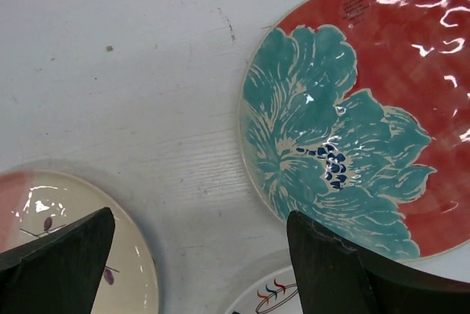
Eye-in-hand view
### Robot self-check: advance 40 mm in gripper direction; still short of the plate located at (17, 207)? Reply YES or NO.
YES

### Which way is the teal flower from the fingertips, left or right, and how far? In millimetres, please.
right: 101 mm

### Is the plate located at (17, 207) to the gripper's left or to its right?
left

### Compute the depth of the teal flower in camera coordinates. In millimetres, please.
254 mm

